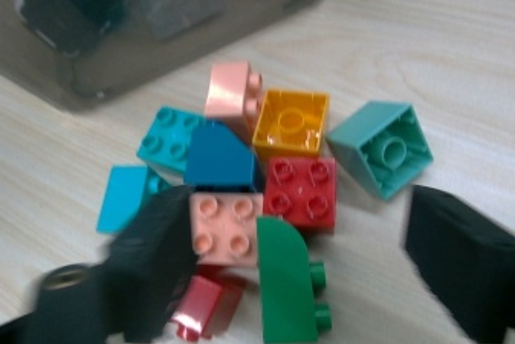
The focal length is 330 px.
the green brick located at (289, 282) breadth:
2.4 cm
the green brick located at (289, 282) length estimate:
4.2 cm
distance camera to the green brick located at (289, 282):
12.3 cm
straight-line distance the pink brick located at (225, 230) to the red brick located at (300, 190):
3.7 cm
